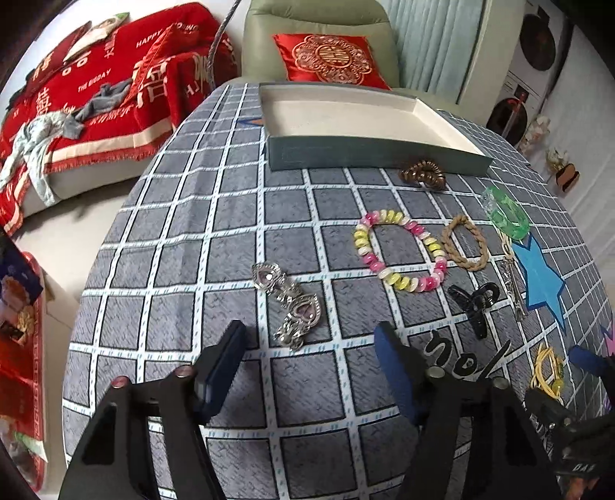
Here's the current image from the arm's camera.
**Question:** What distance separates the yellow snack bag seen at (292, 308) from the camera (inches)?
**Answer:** Can't see any yellow snack bag

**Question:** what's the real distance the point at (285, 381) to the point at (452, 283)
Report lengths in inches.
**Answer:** Roughly 5.2 inches

